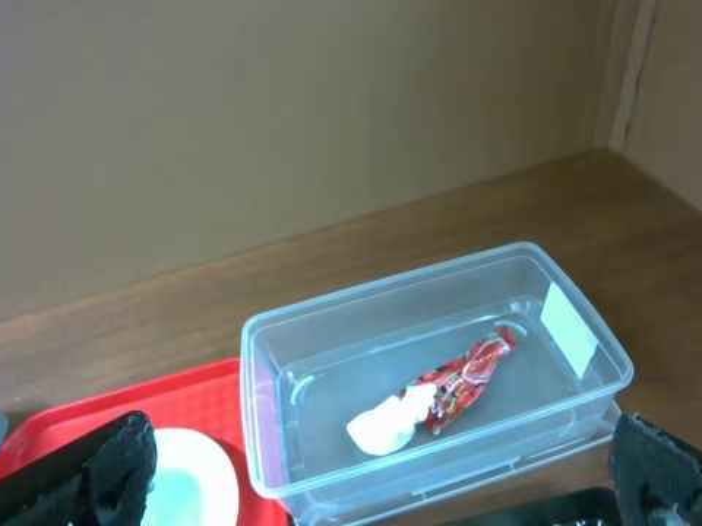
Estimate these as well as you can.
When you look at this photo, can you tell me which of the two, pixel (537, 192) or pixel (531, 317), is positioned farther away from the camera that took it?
Pixel (537, 192)
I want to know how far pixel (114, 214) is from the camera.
Roughly 0.643 m
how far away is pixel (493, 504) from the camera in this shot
Roughly 0.403 m
